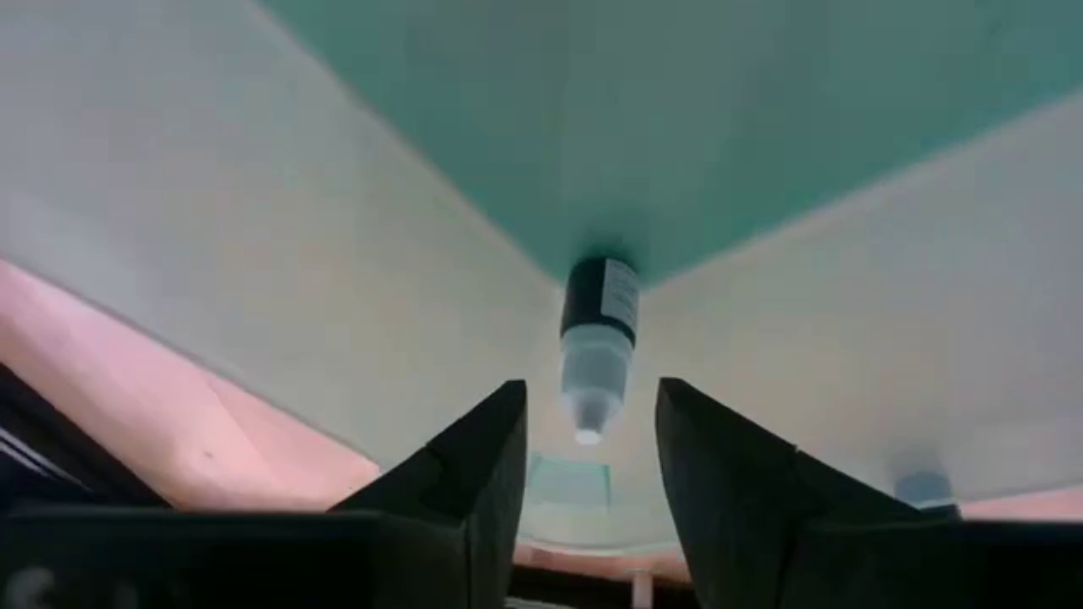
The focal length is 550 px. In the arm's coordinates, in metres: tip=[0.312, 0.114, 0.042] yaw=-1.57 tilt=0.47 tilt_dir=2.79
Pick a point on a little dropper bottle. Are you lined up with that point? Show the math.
Little dropper bottle: pixel (596, 344)
Where the gripper would land: (607, 328)
Gap right in the image ≈ -0.002 m
Gap up in the image ≈ -0.003 m
Image right, in the arm's axes = (cos(yaw), sin(yaw)) = (cos(-1.57), sin(-1.57)) = (0.001, -1.000)
Image up, in the arm's axes = (-sin(yaw), cos(yaw)) = (1.000, 0.001)
Move = gap right · image right + gap up · image up = -0.002 · (0.001, -1.000) + (-0.003) · (1.000, 0.001) = (-0.003, 0.002) m
Goal = tip + move = (0.312, 0.114) + (-0.003, 0.002) = (0.309, 0.116) m
Distance to move = √((-0.003)² + 0.002²) = 0.004 m
Lined up (within 0.02 m)? 0.004 < 0.02, so yes
